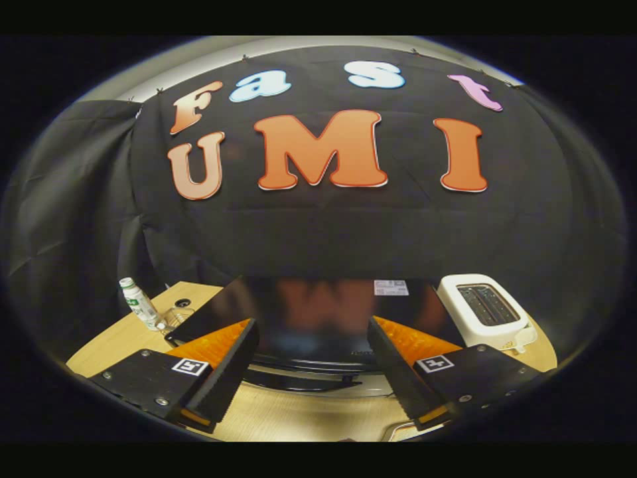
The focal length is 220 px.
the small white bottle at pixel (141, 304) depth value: 42.6 centimeters.
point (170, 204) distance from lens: 86.8 centimeters.
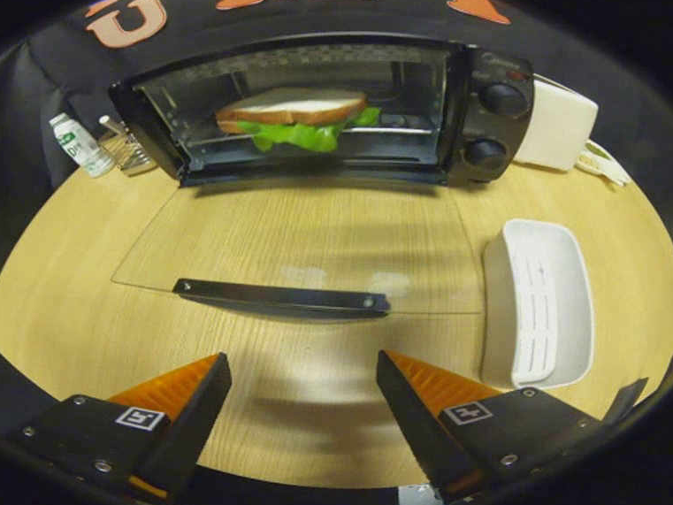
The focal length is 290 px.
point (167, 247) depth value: 28.6 centimeters.
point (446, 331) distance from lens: 20.5 centimeters.
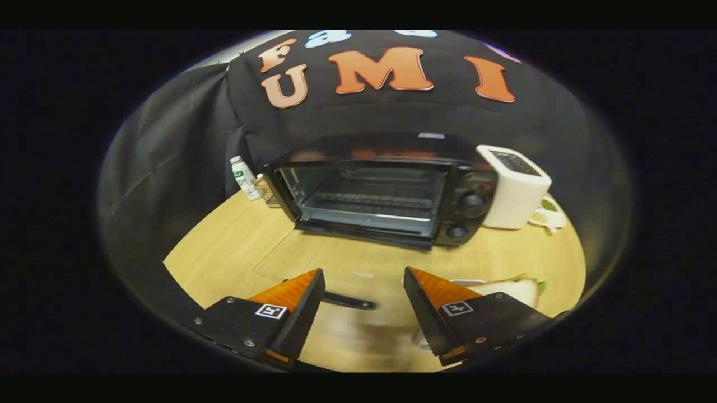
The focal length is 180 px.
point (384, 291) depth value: 26.8 centimeters.
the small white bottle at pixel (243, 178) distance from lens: 57.8 centimeters.
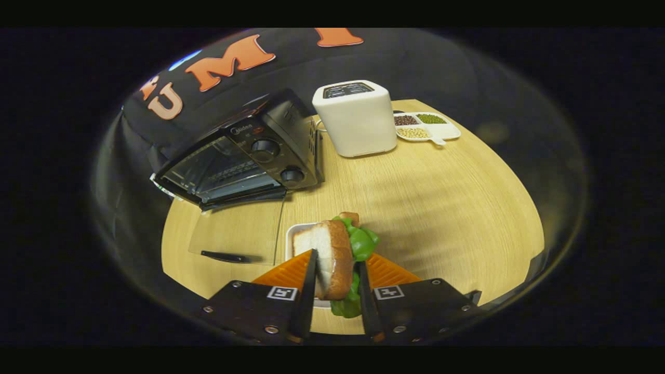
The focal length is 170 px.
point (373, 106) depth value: 22.5 centimeters.
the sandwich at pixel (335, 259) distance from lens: 10.4 centimeters.
